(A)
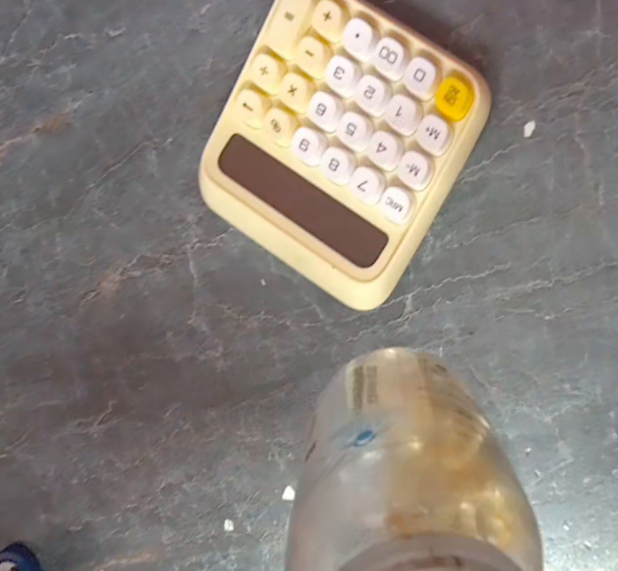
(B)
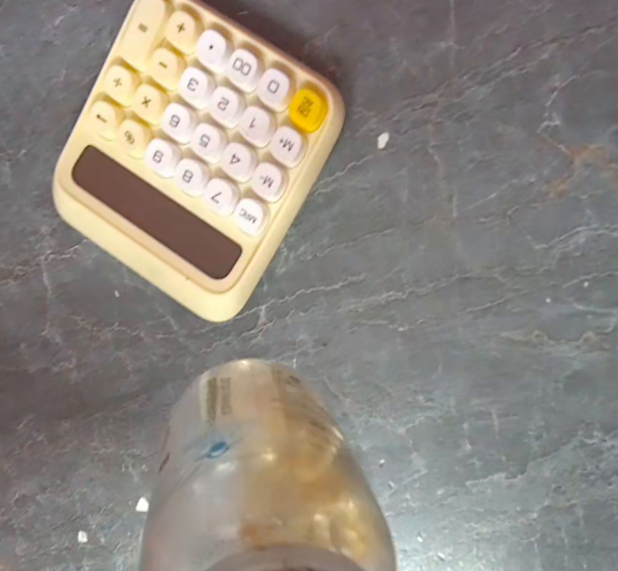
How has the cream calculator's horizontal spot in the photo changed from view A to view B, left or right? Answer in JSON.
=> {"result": "left"}
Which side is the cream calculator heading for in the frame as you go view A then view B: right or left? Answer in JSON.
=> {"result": "left"}
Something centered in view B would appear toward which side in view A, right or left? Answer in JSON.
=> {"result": "right"}
